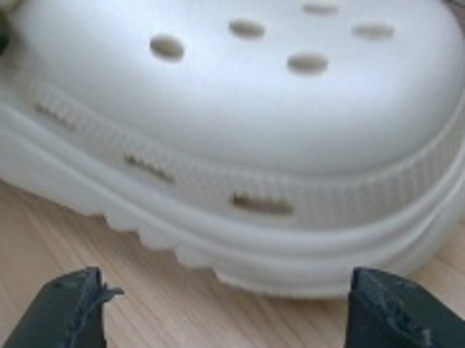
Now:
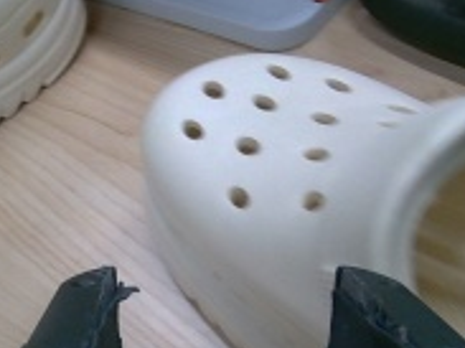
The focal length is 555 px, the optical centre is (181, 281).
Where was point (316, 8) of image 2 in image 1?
out of view
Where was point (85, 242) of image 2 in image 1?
out of view
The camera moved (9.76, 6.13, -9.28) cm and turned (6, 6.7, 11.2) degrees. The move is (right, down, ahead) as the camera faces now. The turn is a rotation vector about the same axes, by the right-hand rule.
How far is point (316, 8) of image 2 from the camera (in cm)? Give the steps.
Same point in image 1: out of view, so can't triangulate
Depth ~ 28.6 cm
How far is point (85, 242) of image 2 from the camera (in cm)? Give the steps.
Same point in image 1: out of view, so can't triangulate
Depth ~ 25.7 cm
